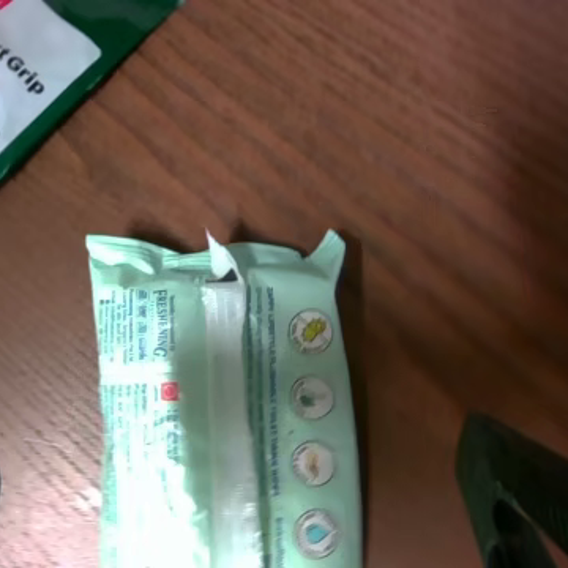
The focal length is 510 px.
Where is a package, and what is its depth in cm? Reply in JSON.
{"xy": [229, 483], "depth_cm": 14.1}
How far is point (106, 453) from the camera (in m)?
0.15
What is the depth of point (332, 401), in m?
0.15
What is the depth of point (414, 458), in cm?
15.9
